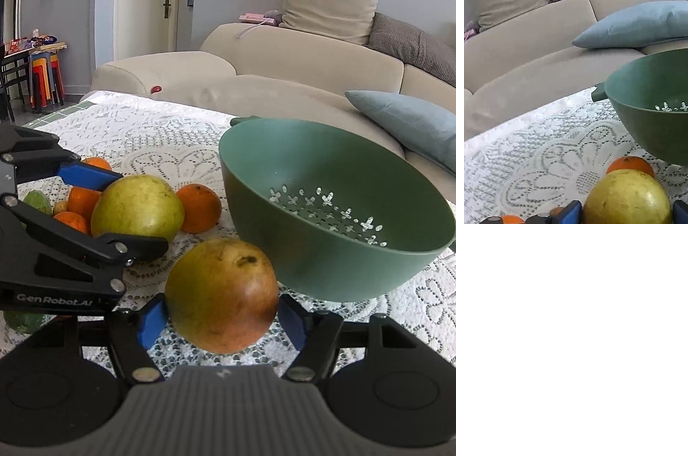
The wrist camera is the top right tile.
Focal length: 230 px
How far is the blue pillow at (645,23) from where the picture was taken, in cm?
approximately 65.3 centimetres
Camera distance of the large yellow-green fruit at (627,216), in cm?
approximately 11.5 centimetres
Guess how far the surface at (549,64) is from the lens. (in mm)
approximately 787 millimetres
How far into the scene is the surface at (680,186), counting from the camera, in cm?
approximately 18.7 centimetres
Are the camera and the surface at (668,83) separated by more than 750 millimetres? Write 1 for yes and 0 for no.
0
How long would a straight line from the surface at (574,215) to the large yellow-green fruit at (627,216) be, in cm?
approximately 3.2 centimetres
